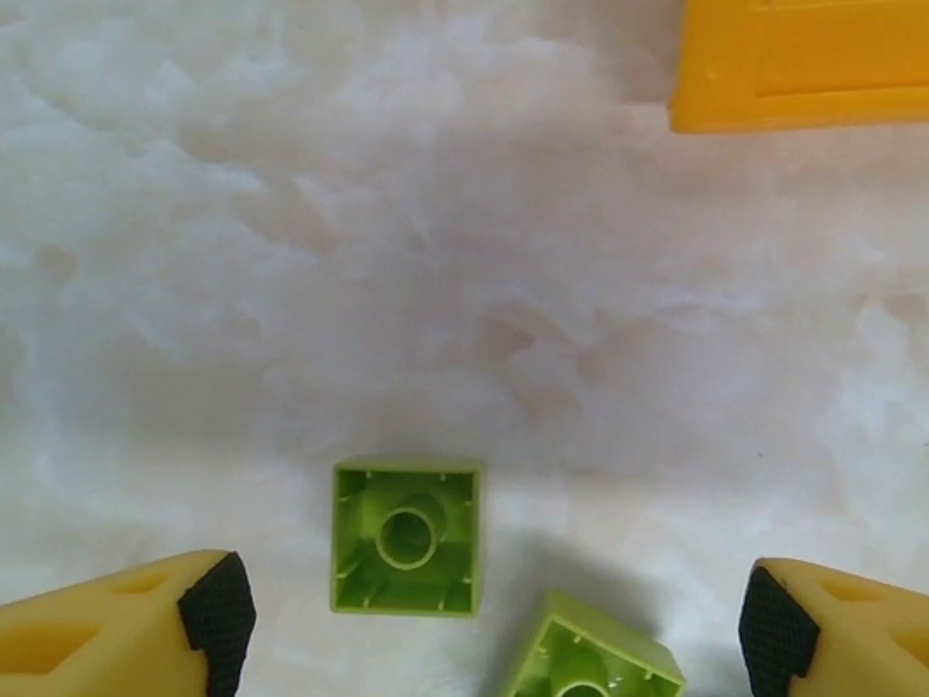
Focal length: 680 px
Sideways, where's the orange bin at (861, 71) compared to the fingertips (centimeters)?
right by 7.4

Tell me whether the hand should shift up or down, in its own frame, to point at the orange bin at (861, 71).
up

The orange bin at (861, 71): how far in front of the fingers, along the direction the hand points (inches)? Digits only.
3.0

